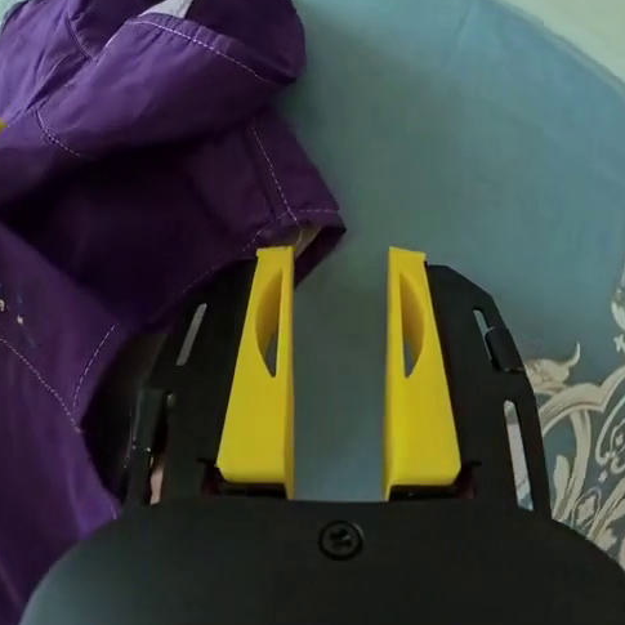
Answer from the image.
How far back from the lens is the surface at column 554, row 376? Around 174 millimetres.
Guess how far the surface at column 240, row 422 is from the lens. 72 millimetres or so.
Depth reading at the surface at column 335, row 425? Around 174 millimetres.
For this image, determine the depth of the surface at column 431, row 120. About 188 millimetres from the camera.
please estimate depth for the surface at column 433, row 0 The surface at column 433, row 0 sits about 198 millimetres away.
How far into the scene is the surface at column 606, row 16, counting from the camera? It's roughly 162 millimetres from the lens.
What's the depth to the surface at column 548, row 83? Roughly 191 millimetres from the viewpoint.
